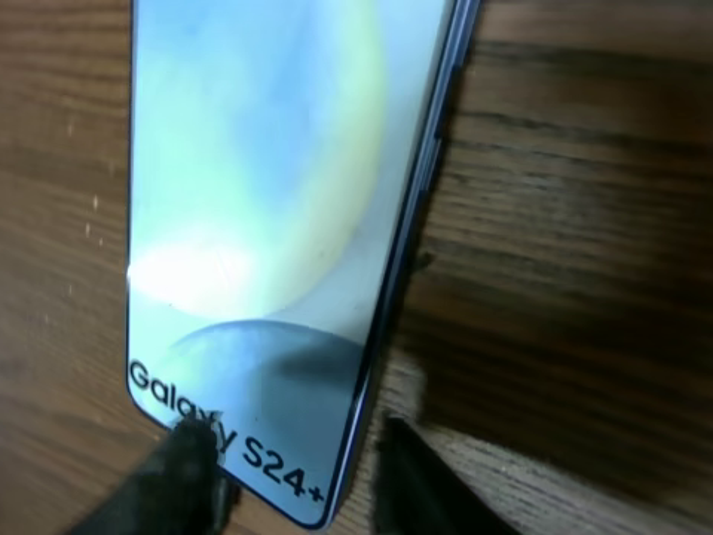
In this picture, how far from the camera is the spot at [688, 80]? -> 0.072 m.
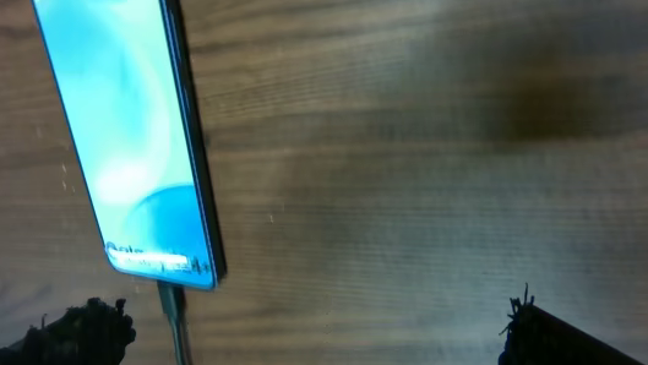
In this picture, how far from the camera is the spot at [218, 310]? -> 0.212 m.
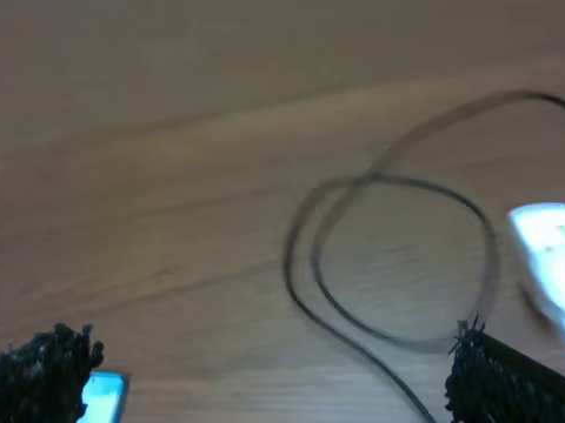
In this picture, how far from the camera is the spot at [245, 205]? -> 0.465 m.
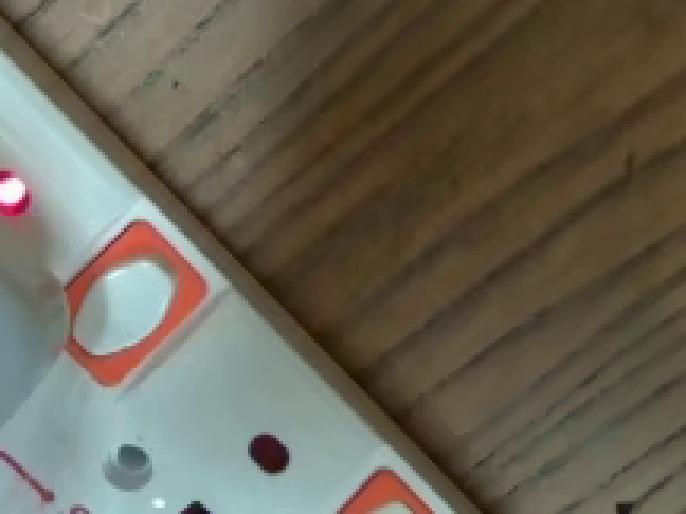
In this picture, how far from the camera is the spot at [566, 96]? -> 0.172 m.
